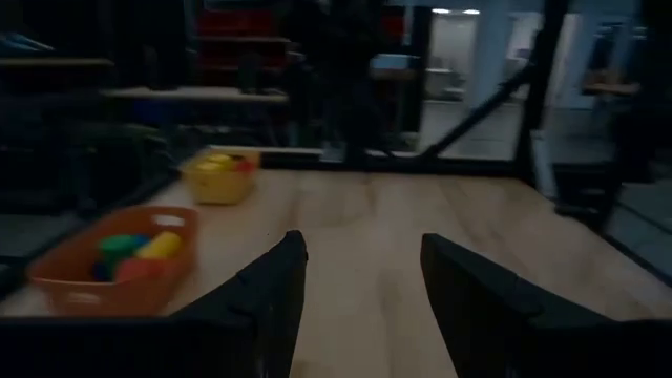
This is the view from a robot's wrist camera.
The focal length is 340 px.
Is point 484,83 in front of point 164,215, as seen from the camera? Return a boolean. -> false
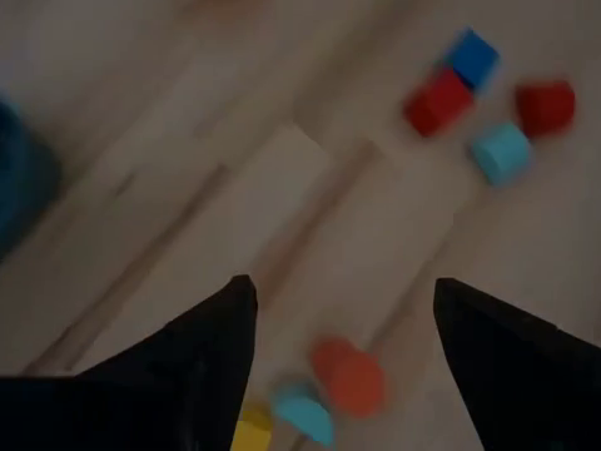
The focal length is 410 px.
Is point 190,399 in front of point 341,57, as seen from the camera? Return a boolean. -> true
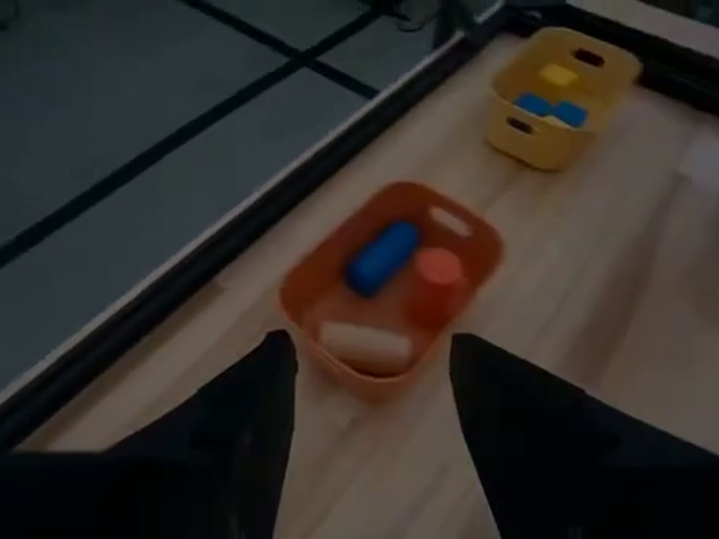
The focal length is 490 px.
Is point 108,132 in front of point 150,56, as seen from the camera? Return a boolean. -> true
